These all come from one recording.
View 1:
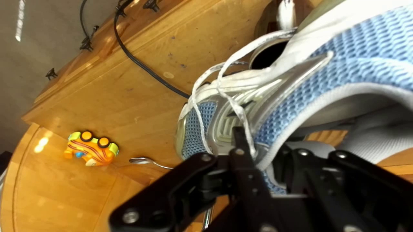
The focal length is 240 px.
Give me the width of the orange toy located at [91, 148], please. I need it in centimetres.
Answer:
I'd estimate 7.6 cm.
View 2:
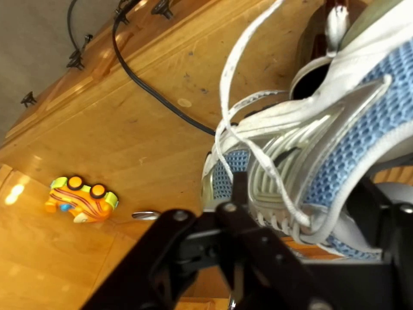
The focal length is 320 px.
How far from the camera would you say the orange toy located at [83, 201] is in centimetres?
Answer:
The orange toy located at [83, 201] sits about 59.5 cm away.
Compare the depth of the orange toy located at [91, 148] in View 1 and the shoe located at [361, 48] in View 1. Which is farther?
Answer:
I'd go with the orange toy.
